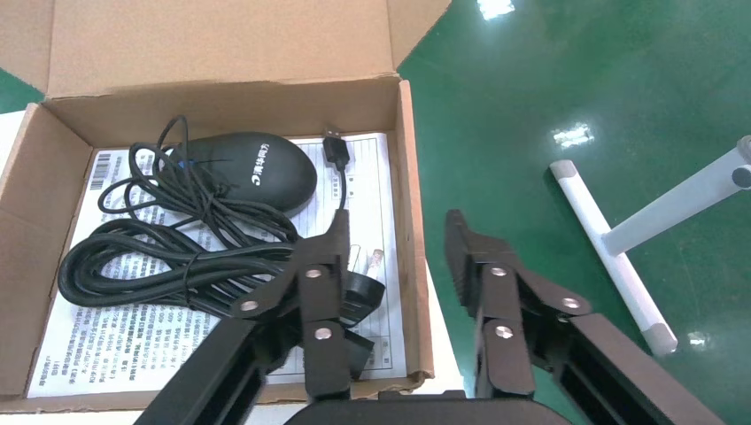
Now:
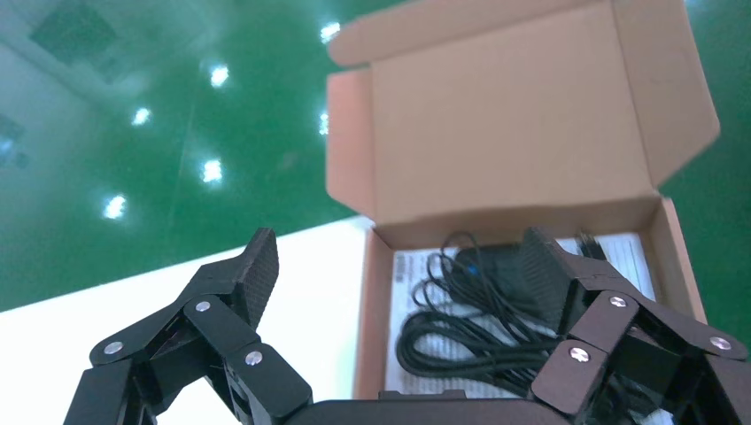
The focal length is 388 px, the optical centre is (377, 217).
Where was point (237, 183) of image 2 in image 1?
out of view
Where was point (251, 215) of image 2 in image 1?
out of view
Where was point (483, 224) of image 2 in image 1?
[205, 107]
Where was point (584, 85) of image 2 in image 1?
out of view
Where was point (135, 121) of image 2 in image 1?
out of view
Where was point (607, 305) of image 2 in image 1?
on the gripper
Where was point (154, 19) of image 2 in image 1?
out of view
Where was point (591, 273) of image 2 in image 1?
on the gripper
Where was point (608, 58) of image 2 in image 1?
out of view
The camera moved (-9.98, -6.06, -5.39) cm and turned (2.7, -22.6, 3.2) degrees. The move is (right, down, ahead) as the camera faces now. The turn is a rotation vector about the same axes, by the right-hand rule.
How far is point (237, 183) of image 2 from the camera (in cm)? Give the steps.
Same point in image 1: out of view, so can't triangulate
Depth ≈ 51.4 cm
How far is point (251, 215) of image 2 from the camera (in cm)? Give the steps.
Same point in image 1: out of view, so can't triangulate
Depth ≈ 48.6 cm
